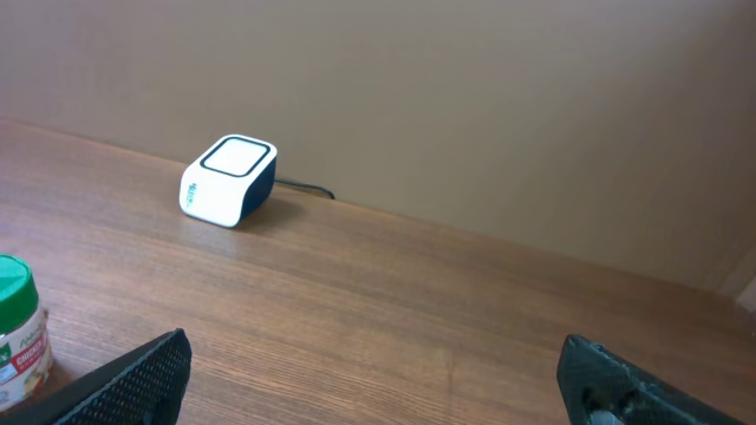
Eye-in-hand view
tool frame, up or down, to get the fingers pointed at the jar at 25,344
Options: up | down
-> down
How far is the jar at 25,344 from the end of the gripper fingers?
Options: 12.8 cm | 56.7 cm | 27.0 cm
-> 27.0 cm
